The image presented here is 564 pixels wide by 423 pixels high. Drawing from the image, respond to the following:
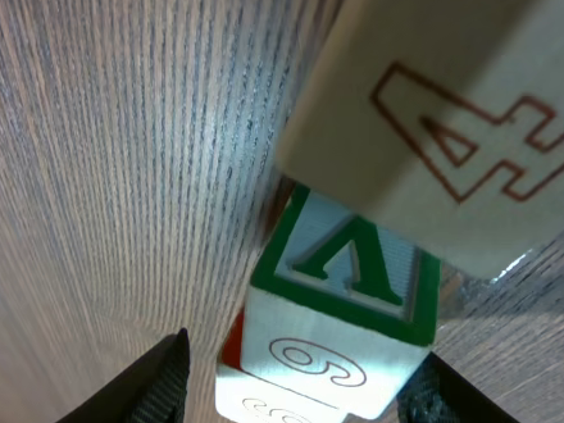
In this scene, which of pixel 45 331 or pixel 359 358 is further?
pixel 45 331

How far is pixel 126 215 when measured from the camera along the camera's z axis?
0.118m

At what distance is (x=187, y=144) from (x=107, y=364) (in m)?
0.158

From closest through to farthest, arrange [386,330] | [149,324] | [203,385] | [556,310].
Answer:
[386,330], [556,310], [149,324], [203,385]

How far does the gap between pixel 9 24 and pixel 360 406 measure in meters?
0.105

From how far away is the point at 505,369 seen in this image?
10.5 centimetres

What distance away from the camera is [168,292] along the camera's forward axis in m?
0.138

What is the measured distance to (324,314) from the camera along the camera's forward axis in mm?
65

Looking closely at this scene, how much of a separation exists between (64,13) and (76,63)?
0.010 meters

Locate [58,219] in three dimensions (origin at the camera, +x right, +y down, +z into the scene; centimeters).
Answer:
(-7.0, 0.3, 13.2)

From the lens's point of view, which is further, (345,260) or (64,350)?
(64,350)

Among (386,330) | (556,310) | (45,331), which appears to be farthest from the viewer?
(45,331)

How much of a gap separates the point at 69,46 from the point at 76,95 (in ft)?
0.039

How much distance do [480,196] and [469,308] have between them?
0.063 m

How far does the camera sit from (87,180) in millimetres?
113

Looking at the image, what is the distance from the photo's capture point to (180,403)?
91 millimetres

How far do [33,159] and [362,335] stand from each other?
10.0cm

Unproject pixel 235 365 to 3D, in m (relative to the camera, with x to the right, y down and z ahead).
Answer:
(-0.010, 0.032, 0.088)

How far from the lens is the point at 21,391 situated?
0.309 meters

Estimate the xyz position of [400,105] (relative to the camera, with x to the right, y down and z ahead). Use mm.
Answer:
(11, -10, 38)

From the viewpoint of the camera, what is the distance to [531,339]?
0.309 feet

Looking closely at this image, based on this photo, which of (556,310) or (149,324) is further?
(149,324)

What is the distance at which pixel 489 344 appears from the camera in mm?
100
